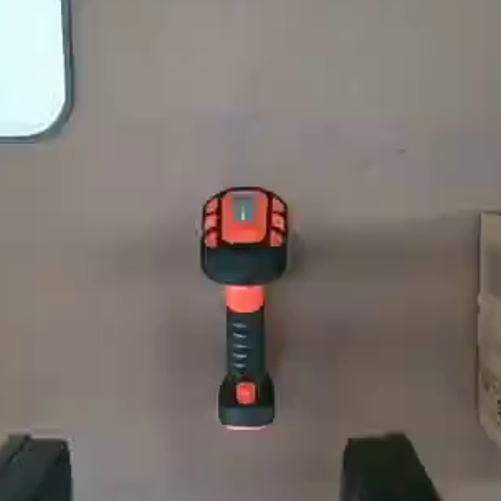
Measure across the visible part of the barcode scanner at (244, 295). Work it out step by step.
Actual size ≈ 19.7 cm
Edge pixels: (244, 189), (244, 429)
Apparent size = 429 − 189 = 240 px
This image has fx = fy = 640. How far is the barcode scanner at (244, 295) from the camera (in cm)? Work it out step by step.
Depth = focal length × actual size ÷ apparent size = 640 × 19.7 ÷ 240 = 52.5 cm
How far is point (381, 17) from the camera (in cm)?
54.4
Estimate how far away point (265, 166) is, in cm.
56.6
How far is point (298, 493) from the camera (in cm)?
61.5
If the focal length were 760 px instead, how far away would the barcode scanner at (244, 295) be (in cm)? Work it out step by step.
Depth = focal length × actual size ÷ apparent size = 760 × 19.7 ÷ 240 = 62.4 cm
